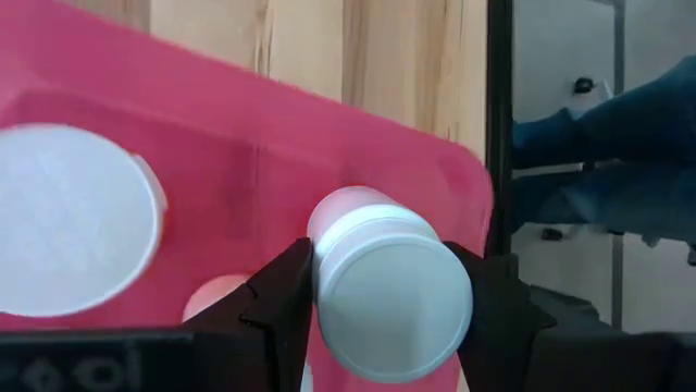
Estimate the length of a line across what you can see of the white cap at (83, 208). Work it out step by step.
Real size ~ 4.4 cm
Opposite edges: (83, 131), (83, 309)
Size in pixels = 309 - 131 = 178 px
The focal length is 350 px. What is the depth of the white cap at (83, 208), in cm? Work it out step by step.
Depth = focal length * real size / size in pixels = 350 * 4.4 / 178 = 8.7 cm
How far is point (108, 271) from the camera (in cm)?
8.7
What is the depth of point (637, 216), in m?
0.72
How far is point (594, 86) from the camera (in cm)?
144.7
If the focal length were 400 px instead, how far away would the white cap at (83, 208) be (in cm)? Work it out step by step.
Depth = focal length * real size / size in pixels = 400 * 4.4 / 178 = 9.9 cm
